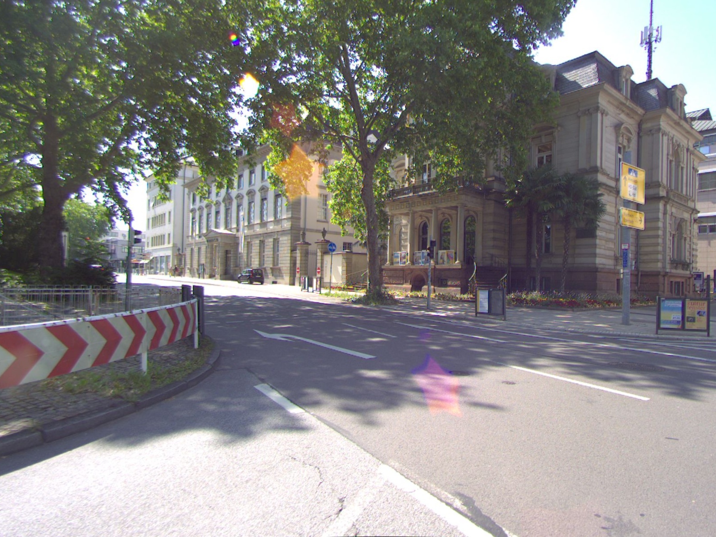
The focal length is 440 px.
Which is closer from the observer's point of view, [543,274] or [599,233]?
[599,233]

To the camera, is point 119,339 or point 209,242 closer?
point 119,339

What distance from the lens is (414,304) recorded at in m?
20.7

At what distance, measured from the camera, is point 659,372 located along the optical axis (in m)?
6.35

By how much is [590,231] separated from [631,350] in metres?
17.7

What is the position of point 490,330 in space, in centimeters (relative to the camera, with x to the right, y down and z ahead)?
(351, 159, 1149)

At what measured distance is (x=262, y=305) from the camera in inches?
686

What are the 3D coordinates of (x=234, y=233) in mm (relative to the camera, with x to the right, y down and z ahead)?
(-14928, -4123, 54657)

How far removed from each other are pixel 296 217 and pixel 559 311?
3134 centimetres

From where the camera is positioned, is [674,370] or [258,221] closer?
[674,370]

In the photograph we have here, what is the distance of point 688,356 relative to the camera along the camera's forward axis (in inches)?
316

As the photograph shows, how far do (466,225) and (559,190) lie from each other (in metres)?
7.60

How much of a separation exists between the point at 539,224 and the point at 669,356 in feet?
67.2

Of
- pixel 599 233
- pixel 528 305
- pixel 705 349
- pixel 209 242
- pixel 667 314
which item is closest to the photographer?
pixel 705 349

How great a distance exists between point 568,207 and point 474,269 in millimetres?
6275

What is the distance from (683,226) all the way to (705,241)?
18.8 m

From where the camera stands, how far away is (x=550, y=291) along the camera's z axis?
2249cm

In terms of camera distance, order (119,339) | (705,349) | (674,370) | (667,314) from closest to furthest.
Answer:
(119,339) < (674,370) < (705,349) < (667,314)

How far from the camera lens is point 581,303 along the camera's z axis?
2044cm

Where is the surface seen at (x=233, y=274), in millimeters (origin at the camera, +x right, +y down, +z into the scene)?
(-15113, 741, 54636)

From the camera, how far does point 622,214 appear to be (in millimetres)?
14773

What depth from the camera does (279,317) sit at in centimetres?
1404

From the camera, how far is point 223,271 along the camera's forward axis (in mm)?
54643
